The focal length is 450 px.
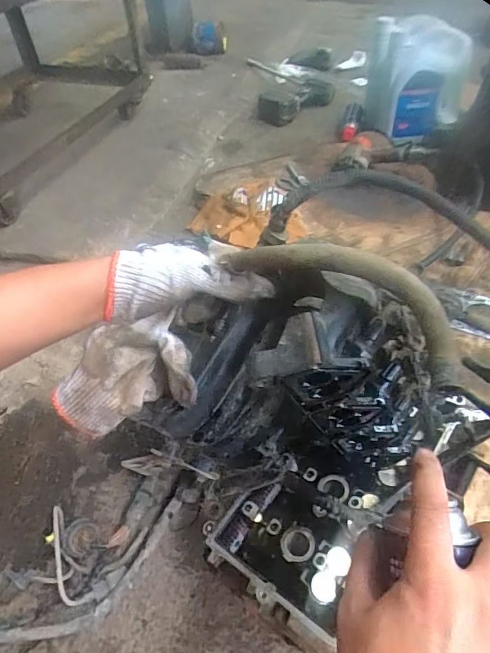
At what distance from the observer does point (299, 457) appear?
0.588m

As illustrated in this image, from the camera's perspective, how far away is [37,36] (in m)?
2.244

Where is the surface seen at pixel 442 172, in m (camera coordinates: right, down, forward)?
(0.489, -0.380, 1.112)

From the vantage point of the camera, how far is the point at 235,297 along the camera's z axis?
15.31 inches

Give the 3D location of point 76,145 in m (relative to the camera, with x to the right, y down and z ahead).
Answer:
(-0.507, -0.546, 1.354)

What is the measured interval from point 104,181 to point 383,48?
792mm

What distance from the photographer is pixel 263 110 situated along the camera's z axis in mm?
1554

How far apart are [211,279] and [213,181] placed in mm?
903

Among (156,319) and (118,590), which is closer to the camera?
(156,319)

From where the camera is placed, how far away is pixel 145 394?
44.5 cm

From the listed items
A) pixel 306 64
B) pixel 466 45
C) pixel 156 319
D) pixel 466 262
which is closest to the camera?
pixel 156 319

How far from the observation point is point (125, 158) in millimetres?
1334

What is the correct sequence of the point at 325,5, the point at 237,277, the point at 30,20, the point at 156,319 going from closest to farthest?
the point at 237,277 < the point at 156,319 < the point at 325,5 < the point at 30,20

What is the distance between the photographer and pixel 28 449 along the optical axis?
0.724m

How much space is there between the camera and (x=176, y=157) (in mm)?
1328

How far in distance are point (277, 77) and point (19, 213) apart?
1098mm

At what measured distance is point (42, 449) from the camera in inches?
28.35

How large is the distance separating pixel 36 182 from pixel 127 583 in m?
1.043

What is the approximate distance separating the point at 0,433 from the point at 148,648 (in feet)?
1.358

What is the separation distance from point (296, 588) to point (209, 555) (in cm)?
9.8

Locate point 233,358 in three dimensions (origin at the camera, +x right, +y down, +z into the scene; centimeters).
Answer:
(-1.1, 3.0, 42.1)

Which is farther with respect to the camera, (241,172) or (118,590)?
(241,172)
